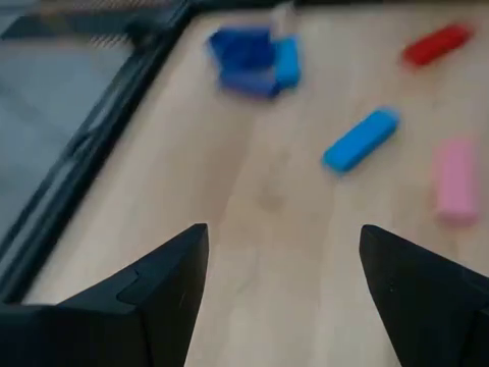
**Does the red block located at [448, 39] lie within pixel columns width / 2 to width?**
yes

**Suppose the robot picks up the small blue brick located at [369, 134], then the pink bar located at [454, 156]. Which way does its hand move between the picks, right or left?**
right

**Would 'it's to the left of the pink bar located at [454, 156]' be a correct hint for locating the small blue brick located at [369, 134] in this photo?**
yes

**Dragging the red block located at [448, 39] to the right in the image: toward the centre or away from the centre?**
away from the centre

